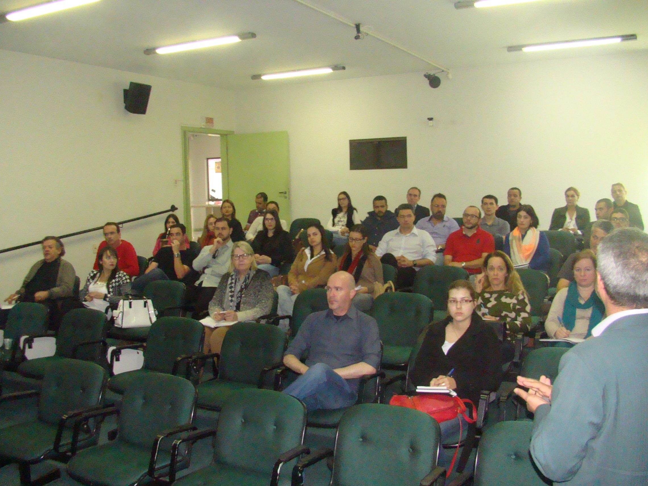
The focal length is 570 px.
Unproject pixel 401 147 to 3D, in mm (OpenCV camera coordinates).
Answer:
(1173, -1454, 8698)

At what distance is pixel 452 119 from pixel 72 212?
5.40 metres

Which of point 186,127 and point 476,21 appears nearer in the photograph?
point 476,21

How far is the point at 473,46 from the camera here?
22.8ft

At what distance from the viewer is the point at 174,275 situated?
614cm

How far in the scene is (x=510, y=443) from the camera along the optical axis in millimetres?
2256

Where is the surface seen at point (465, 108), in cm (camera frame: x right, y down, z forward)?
(204, -194, 827)

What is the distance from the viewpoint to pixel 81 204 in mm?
7381

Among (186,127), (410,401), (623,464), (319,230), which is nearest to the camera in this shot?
(623,464)

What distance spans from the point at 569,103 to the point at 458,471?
6301 millimetres

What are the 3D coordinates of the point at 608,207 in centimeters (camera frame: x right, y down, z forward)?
(305, -39, 622)

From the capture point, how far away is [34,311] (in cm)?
473

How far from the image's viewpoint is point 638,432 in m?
1.39

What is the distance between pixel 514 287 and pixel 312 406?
5.63 ft

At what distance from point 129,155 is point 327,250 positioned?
13.4 ft

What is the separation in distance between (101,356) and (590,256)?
140 inches

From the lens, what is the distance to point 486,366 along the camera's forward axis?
3.10 m

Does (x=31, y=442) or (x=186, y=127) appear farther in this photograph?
(x=186, y=127)

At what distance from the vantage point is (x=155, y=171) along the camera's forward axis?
27.6 ft

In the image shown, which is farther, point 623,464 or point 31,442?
point 31,442

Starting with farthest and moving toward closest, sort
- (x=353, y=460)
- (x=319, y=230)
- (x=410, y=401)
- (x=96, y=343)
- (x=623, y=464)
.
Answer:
(x=319, y=230) → (x=96, y=343) → (x=410, y=401) → (x=353, y=460) → (x=623, y=464)

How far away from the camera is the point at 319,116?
30.1 feet

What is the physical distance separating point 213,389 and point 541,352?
194 centimetres
